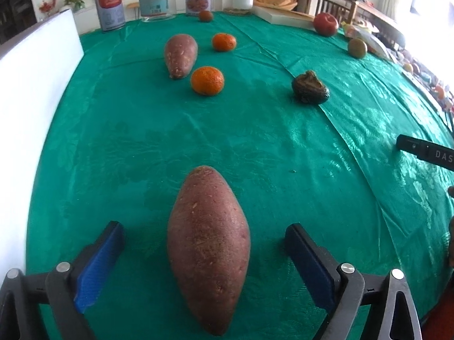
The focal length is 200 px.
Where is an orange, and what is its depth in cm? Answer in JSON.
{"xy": [206, 79], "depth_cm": 17.3}
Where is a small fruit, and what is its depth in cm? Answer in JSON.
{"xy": [357, 48], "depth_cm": 28.6}
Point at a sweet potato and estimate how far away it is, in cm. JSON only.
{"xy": [208, 232], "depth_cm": 8.1}
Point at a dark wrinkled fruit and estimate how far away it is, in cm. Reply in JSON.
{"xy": [309, 89], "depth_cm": 17.1}
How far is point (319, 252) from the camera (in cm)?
7.6
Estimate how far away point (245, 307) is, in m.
0.09
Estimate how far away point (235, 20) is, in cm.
37.6
